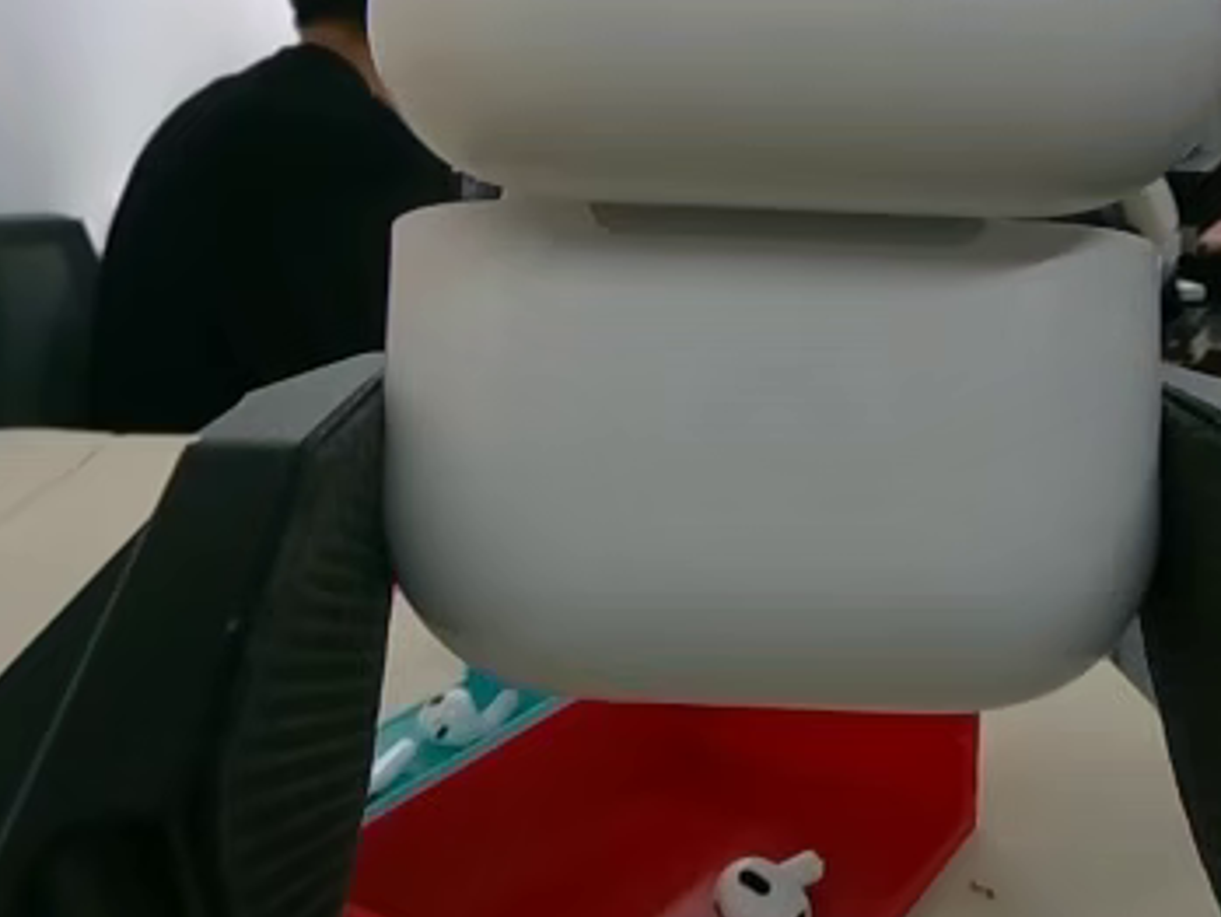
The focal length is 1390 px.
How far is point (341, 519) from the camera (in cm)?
8.2
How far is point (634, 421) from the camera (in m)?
0.086
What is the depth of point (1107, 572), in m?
0.086
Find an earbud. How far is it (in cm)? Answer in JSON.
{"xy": [760, 897], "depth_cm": 26.8}
